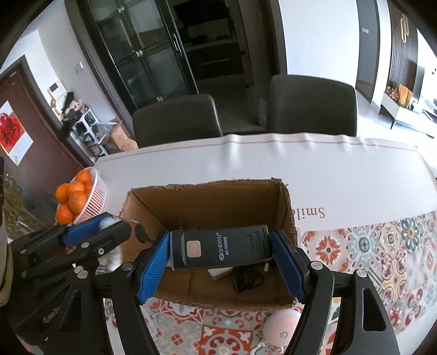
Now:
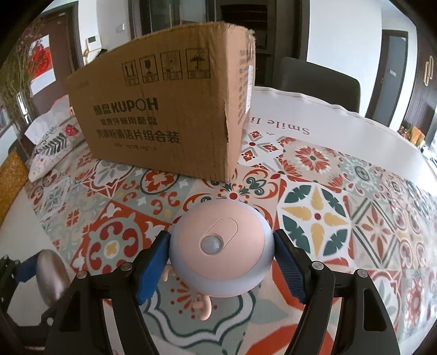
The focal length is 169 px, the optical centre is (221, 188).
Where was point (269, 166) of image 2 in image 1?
hidden
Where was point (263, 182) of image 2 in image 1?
hidden
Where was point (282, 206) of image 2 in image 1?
hidden
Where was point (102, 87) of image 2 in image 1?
[175, 300]
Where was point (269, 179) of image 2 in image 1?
hidden
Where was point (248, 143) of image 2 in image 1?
hidden
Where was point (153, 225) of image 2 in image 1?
[243, 333]
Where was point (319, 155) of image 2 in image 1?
[333, 243]
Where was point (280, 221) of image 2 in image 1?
hidden
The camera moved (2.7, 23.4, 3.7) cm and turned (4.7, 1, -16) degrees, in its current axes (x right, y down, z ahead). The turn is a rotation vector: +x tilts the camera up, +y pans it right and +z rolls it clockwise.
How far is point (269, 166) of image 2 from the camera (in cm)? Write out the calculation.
Match in image 1: hidden, so can't triangulate
Estimated depth ≈ 20.2 cm
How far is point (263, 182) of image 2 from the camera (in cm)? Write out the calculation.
Match in image 1: hidden, so can't triangulate
Estimated depth ≈ 18.4 cm
